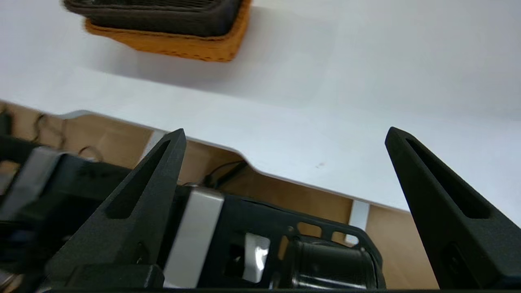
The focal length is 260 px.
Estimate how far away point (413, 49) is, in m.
0.470
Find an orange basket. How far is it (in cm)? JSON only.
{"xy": [216, 49], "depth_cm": 45.8}
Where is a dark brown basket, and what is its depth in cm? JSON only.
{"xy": [194, 17], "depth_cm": 40.5}
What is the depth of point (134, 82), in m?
0.526
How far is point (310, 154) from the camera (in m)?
0.418
